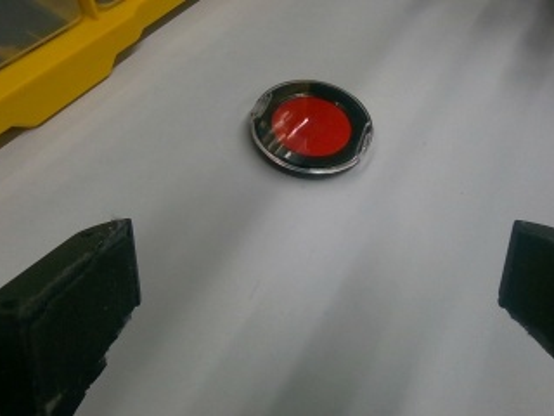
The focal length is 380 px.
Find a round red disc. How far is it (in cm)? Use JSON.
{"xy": [312, 125], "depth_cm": 19.4}
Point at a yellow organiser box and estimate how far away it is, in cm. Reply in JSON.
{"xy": [16, 54], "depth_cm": 17.3}
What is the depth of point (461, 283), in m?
0.165
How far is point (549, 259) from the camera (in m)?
0.076
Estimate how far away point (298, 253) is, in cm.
16.6
